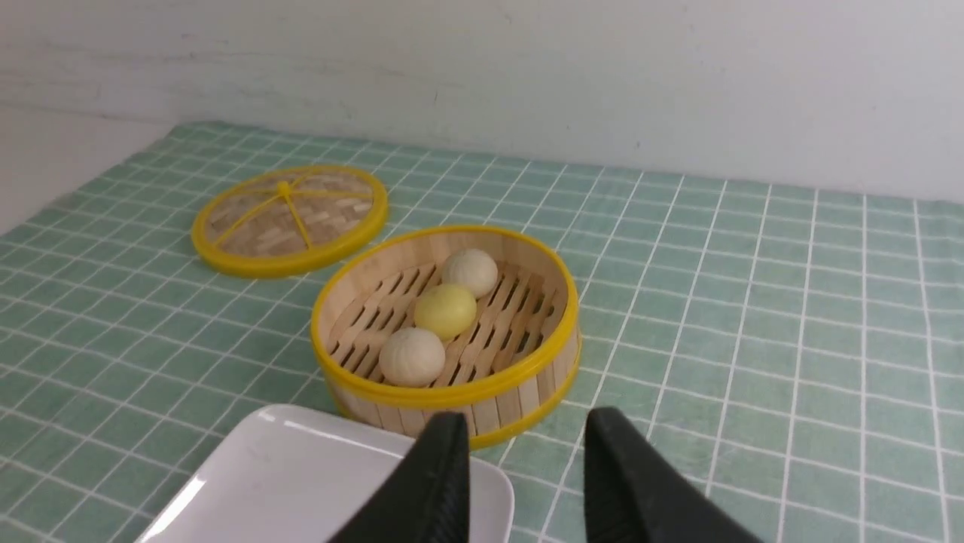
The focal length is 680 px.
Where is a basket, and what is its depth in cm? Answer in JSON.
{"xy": [503, 383], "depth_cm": 48.9}
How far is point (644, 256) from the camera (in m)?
0.69
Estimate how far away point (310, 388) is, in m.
0.59
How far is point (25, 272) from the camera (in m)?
0.79
